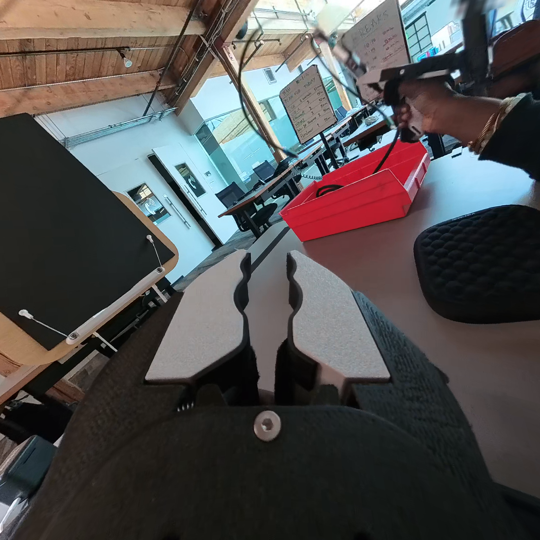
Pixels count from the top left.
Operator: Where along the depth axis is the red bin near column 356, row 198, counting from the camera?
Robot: The z-distance from the camera to the red bin near column 356, row 198 is 45.0 cm.
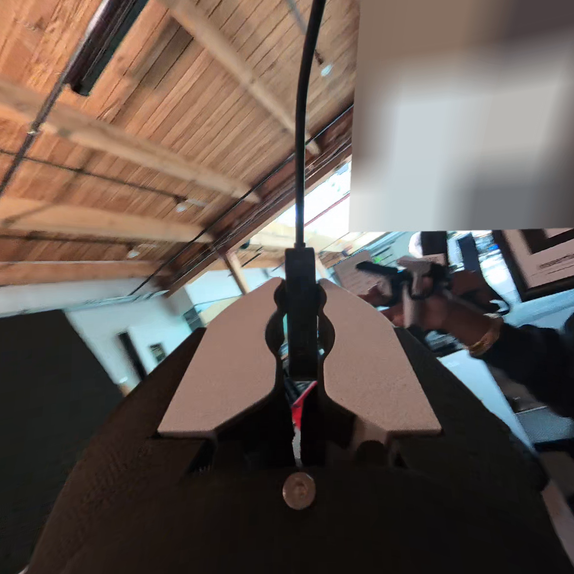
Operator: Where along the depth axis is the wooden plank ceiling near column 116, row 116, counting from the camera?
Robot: The z-distance from the camera to the wooden plank ceiling near column 116, row 116 is 272.2 cm.
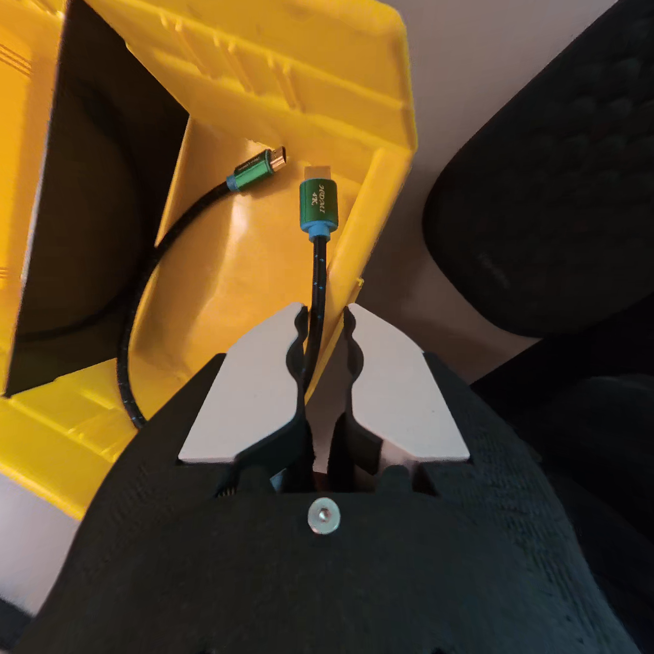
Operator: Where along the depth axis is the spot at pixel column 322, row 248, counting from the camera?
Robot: The z-distance from the camera to the spot at pixel column 322, row 248 is 13.5 cm.
